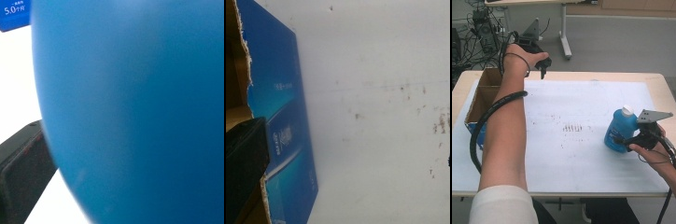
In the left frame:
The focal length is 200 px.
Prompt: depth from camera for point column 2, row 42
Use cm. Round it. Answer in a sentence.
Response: Seen from the camera, point column 2, row 42 lies at a depth of 35 cm.

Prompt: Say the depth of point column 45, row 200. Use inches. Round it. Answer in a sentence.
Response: Relative to the camera, point column 45, row 200 sits at a depth of 7 in.

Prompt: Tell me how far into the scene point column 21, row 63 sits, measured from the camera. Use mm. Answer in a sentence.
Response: Looking through the camera, point column 21, row 63 is about 304 mm away.

